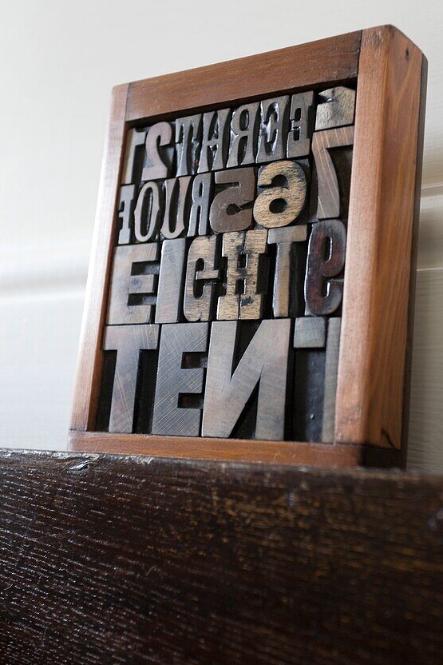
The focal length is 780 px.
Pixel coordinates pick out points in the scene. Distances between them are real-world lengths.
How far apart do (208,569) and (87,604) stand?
7cm

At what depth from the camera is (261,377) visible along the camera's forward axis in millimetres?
387

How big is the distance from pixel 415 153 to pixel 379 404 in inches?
5.4

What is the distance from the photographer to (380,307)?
36cm

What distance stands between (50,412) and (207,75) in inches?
11.2

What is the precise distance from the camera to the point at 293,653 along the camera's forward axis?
0.89 feet

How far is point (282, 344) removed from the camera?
1.26 feet

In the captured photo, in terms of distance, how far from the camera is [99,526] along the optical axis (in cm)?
34

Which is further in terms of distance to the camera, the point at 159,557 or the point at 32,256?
the point at 32,256

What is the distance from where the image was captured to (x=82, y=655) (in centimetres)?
34

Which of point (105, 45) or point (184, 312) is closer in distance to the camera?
point (184, 312)

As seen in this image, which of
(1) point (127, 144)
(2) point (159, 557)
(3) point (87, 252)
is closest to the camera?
(2) point (159, 557)

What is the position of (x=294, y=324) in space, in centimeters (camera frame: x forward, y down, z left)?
(38, 0, -4)

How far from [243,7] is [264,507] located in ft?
1.40

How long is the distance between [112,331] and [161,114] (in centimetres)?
14

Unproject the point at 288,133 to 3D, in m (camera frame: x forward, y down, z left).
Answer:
(0.42, -0.11, -0.04)

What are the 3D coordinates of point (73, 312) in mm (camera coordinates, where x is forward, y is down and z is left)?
(612, -16, 117)

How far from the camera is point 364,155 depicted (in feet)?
1.24

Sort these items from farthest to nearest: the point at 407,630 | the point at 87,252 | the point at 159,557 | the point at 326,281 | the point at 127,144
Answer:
the point at 87,252 > the point at 127,144 > the point at 326,281 > the point at 159,557 > the point at 407,630

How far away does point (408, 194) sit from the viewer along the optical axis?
1.28ft

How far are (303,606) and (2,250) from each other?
483 mm

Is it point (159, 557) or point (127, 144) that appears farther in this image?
point (127, 144)

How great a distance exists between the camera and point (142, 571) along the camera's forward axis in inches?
12.6
